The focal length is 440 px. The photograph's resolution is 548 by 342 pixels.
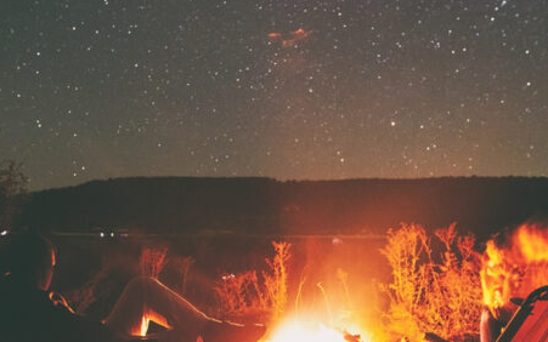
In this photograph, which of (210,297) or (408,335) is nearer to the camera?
(408,335)

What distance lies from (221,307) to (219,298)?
3.69ft

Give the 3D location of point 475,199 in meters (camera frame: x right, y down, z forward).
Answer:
(14.53, 2.01, 31.24)

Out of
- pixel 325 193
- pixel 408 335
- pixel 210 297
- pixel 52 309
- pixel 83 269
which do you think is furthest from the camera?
pixel 325 193

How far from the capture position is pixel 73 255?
15.9 m

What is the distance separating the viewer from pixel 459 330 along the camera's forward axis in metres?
5.83

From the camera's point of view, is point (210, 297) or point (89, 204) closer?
point (210, 297)

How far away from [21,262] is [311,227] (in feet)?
89.1

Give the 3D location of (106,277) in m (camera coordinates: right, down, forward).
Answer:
(-4.34, 2.75, 11.88)

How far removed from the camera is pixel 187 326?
9.39 feet

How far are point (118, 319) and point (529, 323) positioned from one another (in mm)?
2593

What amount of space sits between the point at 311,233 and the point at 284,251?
59.5 ft

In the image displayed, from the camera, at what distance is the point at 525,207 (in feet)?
90.8

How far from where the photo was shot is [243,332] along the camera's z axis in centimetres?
285

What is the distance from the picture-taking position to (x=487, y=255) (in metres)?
4.76

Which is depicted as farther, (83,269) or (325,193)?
(325,193)

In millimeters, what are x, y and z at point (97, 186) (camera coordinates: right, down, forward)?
(-13976, 1155, 36224)

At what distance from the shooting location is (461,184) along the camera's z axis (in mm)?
33579

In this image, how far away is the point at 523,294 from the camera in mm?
4215

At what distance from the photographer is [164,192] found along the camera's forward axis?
118ft

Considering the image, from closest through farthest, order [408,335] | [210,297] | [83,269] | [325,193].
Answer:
1. [408,335]
2. [210,297]
3. [83,269]
4. [325,193]

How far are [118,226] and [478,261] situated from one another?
25222 mm

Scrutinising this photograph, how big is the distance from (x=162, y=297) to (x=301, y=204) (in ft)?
108
